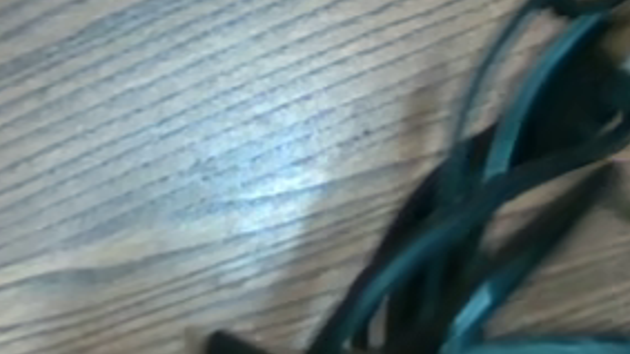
how far pixel column 119, row 54 from pixel column 488, row 67
[centimeters] Digits only.
14.9
How far back from the lens is pixel column 370, row 125 in centimeters? Digits only.
29.2
Please compare pixel column 488, row 67 and pixel column 130, row 352 and say which is nearer to the camera.
pixel column 130, row 352
